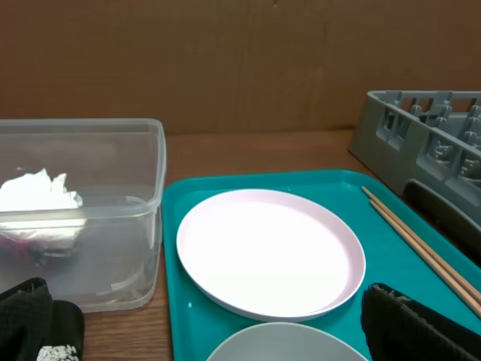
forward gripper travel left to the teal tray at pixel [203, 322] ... 12.1 centimeters
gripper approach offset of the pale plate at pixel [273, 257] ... 19.5 centimeters
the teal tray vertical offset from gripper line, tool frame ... Down by 15.3 centimeters
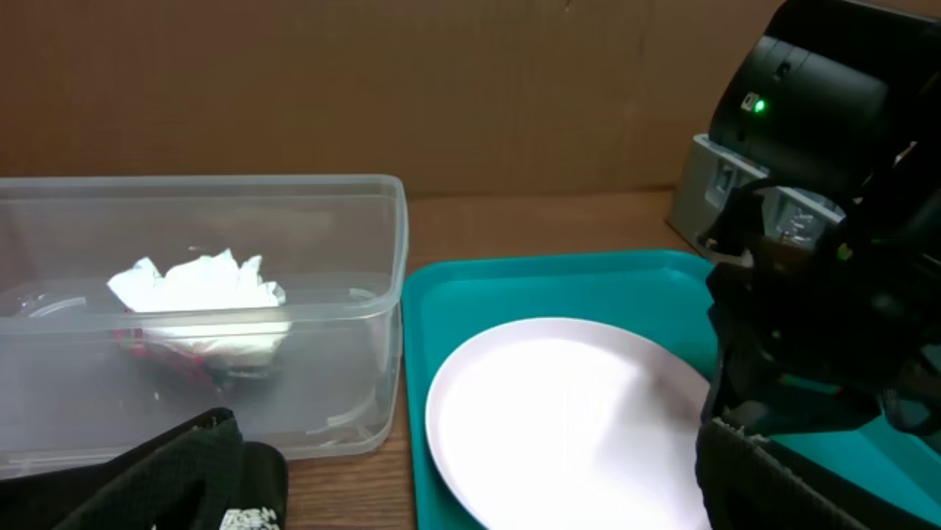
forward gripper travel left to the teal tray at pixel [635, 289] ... 31.7 centimeters
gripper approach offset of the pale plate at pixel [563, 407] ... 17.0 centimeters
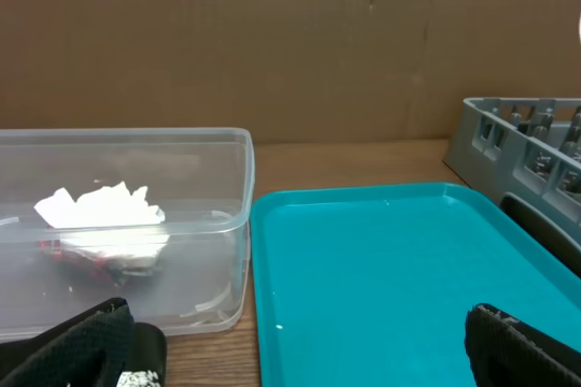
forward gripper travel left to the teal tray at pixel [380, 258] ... 22.6 centimeters
